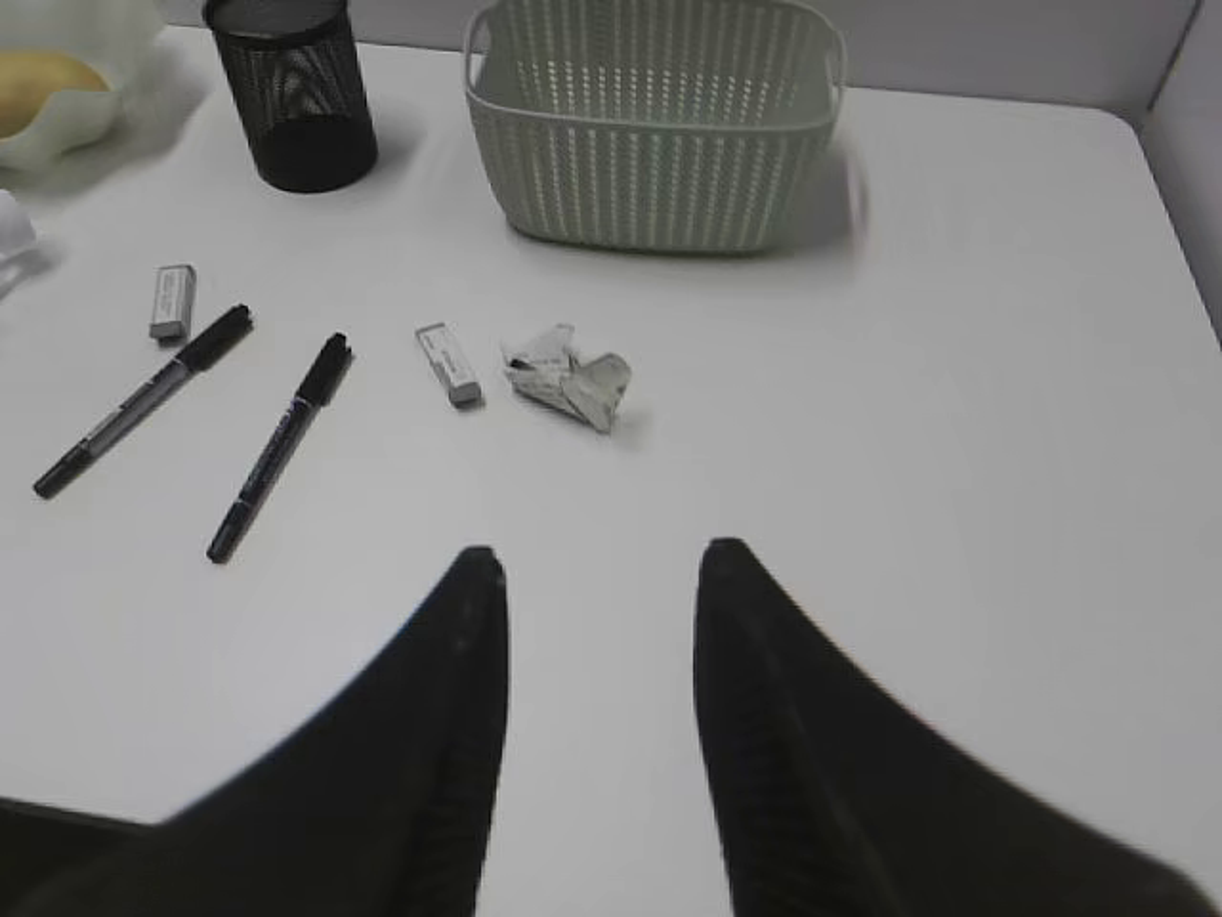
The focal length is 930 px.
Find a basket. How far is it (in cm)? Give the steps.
Pixel: (638, 167)
Endpoints: (474, 126), (833, 126)
Size in the image = 833 − 474 = 359 px
Actual size ≈ 18.9 cm
Depth = focal length × actual size ÷ size in the image = 930 × 18.9 ÷ 359 = 49.0 cm
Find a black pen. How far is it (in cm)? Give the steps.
Pixel: (201, 354)
Endpoints: (35, 492), (249, 313)
Size in the image = √((249 − 35)² + (492 − 313)²) = 279 px
Actual size ≈ 13.3 cm
Depth = focal length × actual size ÷ size in the image = 930 × 13.3 ÷ 279 = 44.3 cm
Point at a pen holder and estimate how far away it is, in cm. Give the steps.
Pixel: (287, 48)
Endpoints: (236, 102), (359, 76)
Size in the image = √((359 − 236)² + (102 − 76)²) = 126 px
Actual size ≈ 7.3 cm
Depth = focal length × actual size ÷ size in the image = 930 × 7.3 ÷ 126 = 53.9 cm
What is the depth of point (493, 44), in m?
0.568
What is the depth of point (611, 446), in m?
0.457
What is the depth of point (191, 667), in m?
0.380
